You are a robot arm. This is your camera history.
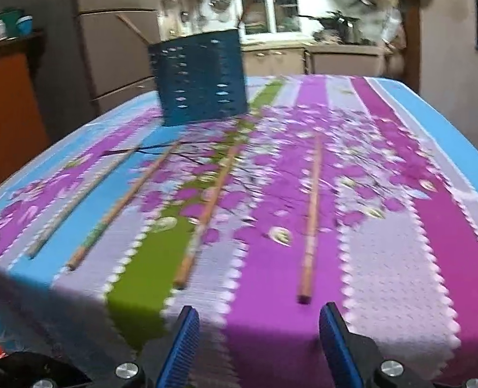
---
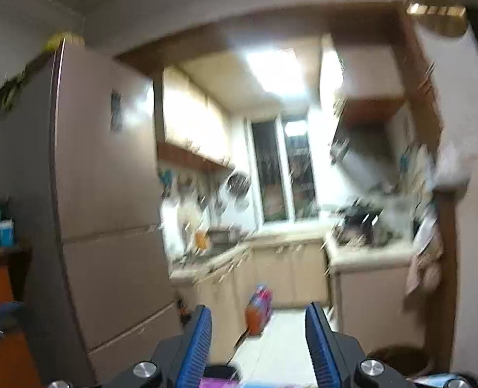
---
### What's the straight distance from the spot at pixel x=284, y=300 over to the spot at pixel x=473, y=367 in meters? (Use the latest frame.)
2.142m

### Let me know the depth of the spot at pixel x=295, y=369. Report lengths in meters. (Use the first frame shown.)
0.133m

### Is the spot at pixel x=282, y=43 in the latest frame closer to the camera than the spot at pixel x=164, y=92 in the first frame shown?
nope

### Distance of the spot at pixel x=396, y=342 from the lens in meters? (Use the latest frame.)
1.356m

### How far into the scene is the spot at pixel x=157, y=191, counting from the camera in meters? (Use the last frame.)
1.303m

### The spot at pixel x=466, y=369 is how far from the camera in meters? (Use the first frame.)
0.104m

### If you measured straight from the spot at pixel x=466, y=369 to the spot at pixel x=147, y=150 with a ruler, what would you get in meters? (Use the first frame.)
0.406m

